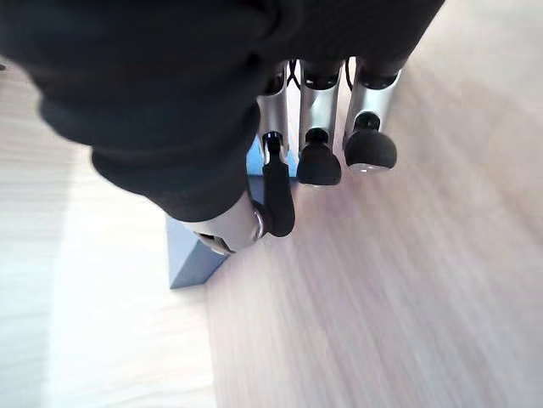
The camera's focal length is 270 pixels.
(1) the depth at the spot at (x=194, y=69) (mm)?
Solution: About 50 mm
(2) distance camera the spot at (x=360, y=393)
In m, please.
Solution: About 0.159 m
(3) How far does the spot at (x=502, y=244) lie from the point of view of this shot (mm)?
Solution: About 114 mm
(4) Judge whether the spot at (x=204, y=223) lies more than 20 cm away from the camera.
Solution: No
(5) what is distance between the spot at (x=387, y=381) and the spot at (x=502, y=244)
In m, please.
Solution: About 0.091 m
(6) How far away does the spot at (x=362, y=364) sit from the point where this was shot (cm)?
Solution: About 16.1 cm
